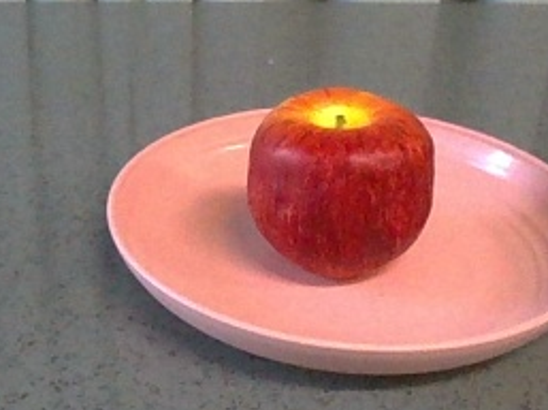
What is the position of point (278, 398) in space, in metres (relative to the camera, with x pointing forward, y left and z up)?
(0.280, -0.001, -0.064)

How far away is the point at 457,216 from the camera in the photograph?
0.384 metres

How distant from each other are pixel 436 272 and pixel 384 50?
308mm

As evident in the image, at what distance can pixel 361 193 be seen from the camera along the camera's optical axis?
303 mm

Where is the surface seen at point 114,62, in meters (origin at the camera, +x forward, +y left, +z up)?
(0.573, 0.108, 0.096)

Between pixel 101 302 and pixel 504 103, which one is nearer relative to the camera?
pixel 101 302

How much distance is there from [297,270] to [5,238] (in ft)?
0.423

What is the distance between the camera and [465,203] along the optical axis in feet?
1.283

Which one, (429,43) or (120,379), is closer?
(120,379)

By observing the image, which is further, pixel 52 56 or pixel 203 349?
pixel 52 56

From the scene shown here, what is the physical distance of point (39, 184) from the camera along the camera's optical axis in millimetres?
412

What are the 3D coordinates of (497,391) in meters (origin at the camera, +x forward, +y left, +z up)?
(0.290, -0.075, -0.063)

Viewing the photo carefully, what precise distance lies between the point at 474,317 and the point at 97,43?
1.261 ft

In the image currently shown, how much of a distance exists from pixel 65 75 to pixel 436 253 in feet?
0.976

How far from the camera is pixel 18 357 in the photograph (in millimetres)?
293

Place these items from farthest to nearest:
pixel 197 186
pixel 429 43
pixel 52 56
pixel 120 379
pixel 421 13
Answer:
1. pixel 421 13
2. pixel 429 43
3. pixel 52 56
4. pixel 197 186
5. pixel 120 379

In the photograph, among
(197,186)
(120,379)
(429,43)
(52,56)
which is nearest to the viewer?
(120,379)

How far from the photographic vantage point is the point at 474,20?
0.689 metres

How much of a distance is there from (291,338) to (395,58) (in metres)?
0.372

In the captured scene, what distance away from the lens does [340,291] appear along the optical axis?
0.331 meters

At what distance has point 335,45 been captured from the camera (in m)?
0.622

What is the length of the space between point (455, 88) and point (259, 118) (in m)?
0.181

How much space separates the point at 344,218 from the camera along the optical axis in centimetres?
30.6
